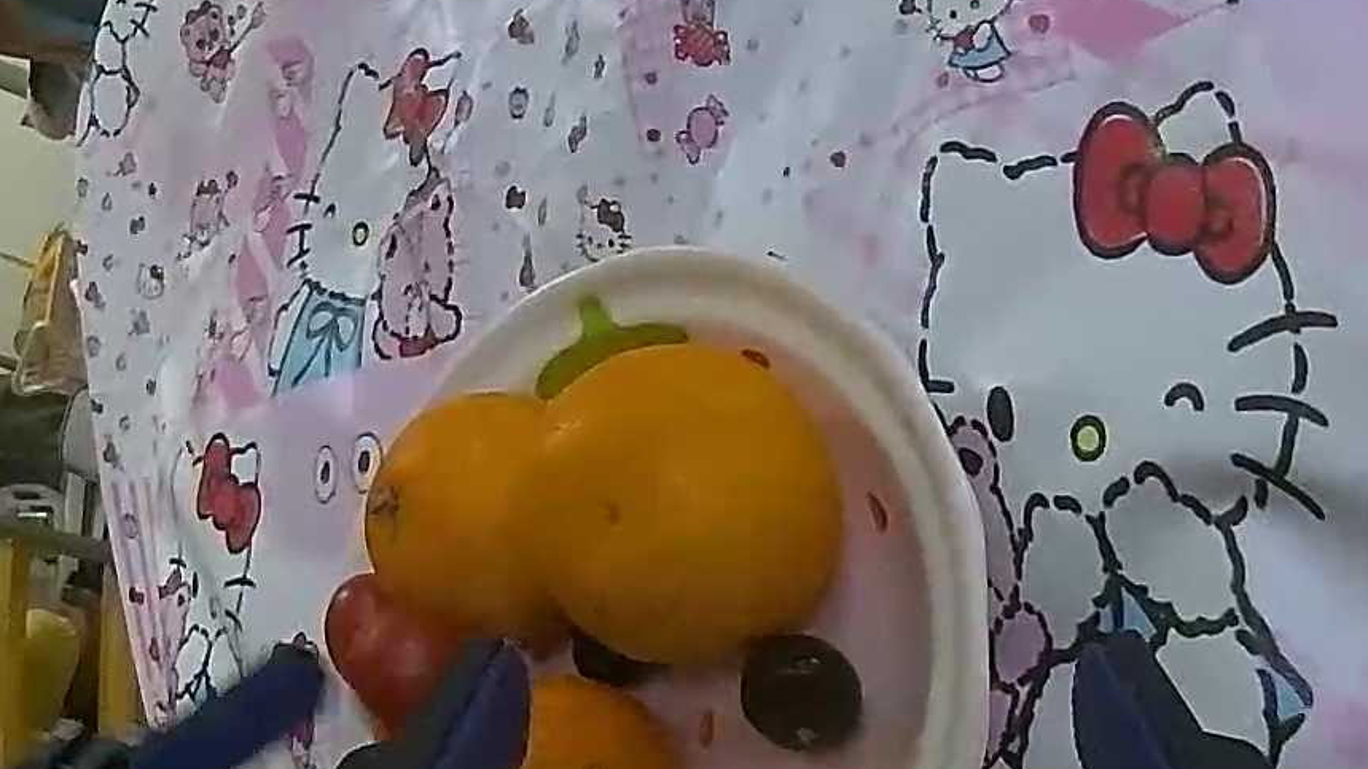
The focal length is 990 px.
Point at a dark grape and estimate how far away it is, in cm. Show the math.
Location: (801, 690)
Edges: (741, 694), (862, 694)
Apparent span = 862 - 741 = 121 px
Actual span ≈ 2.3 cm
Distance = focal length * actual span / apparent span = 990 * 2.3 / 121 = 18.8 cm
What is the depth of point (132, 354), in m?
0.421
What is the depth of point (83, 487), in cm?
170.7
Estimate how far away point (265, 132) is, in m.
0.371
